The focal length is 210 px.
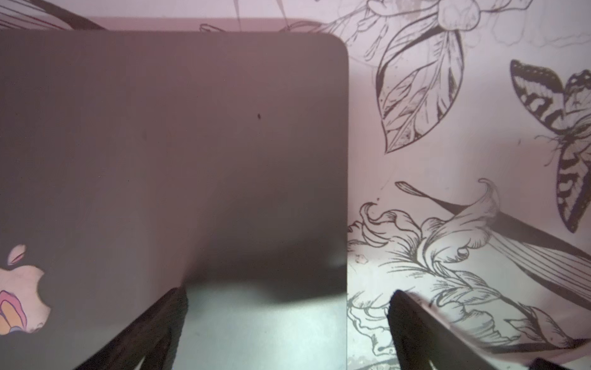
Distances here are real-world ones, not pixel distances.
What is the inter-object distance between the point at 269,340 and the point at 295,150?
87 mm

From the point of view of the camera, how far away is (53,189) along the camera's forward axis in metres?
0.087

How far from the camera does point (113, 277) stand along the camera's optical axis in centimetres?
9.3

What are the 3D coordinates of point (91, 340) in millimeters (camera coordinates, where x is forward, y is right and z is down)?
(95, -93, 67)

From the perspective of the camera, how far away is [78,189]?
0.290 feet

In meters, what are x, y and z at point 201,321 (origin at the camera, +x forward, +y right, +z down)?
(0.099, -0.044, 0.060)

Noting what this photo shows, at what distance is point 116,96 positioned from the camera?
8.7 centimetres

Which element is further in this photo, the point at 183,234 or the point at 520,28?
the point at 520,28

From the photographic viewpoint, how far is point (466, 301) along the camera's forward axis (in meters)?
0.126

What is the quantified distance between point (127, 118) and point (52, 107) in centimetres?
3.0

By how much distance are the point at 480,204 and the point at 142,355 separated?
167 mm

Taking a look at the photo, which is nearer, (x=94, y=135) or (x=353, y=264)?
(x=94, y=135)

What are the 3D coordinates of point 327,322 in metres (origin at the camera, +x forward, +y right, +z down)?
(0.106, 0.015, 0.063)

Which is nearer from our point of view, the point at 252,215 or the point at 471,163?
the point at 252,215

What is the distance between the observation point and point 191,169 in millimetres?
93

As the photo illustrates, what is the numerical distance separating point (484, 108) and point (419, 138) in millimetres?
39

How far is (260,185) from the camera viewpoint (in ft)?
0.318

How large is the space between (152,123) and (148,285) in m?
0.068

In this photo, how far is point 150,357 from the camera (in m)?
0.079

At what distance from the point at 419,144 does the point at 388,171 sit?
0.071 feet

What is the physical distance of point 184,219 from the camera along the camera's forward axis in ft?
0.310
